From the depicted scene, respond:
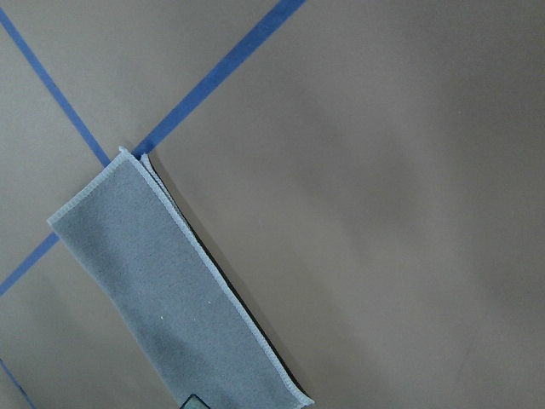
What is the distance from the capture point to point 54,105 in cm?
31.9

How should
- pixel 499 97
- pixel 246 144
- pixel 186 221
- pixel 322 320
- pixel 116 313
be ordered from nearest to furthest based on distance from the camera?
1. pixel 499 97
2. pixel 246 144
3. pixel 322 320
4. pixel 186 221
5. pixel 116 313

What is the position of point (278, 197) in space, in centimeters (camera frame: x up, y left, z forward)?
(0.4, -0.4, 26.0)

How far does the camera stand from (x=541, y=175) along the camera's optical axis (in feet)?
0.64

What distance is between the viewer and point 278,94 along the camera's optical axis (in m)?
0.24

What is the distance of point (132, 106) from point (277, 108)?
0.12 m

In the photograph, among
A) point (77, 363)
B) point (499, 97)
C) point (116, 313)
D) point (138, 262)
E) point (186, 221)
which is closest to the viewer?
point (499, 97)

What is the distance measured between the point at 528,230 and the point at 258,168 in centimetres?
15.7

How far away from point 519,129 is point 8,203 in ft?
1.43

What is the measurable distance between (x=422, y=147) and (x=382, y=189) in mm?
33

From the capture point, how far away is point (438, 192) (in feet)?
0.71

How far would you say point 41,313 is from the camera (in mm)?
436

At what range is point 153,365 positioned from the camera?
378mm

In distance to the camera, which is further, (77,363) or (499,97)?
(77,363)

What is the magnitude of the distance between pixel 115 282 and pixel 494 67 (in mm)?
336

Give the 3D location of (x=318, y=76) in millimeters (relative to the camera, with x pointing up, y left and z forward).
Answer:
(72, -26, 223)

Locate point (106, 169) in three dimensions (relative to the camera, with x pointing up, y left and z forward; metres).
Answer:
(0.027, 0.135, 0.317)

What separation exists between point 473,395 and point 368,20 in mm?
235

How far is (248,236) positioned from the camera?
0.28 metres

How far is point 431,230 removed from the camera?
226 mm

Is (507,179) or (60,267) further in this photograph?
(60,267)

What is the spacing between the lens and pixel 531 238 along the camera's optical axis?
0.20 metres

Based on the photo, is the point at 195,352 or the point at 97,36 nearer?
the point at 97,36
